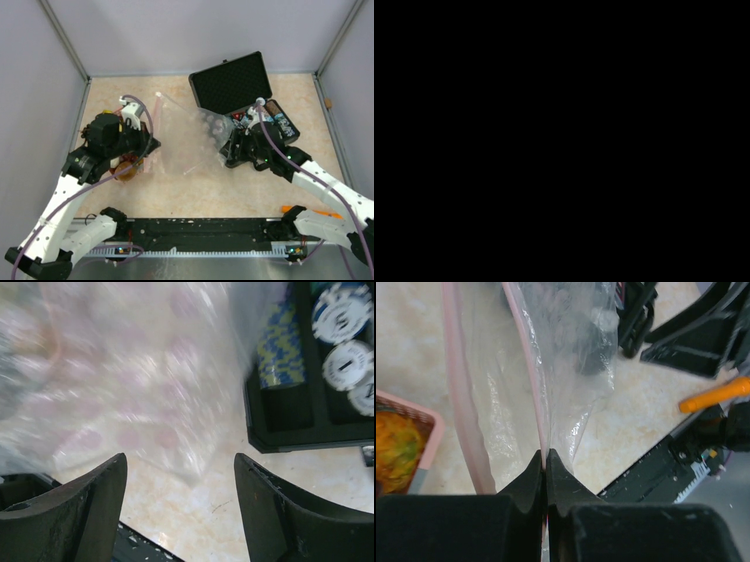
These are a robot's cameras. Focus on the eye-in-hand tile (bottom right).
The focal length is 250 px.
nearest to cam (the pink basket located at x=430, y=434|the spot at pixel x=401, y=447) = spot at pixel x=401, y=447
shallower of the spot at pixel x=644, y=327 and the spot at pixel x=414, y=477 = spot at pixel x=414, y=477
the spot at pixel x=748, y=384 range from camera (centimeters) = 61.0
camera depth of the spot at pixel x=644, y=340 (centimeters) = 37.1
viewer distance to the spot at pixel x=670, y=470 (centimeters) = 53.9
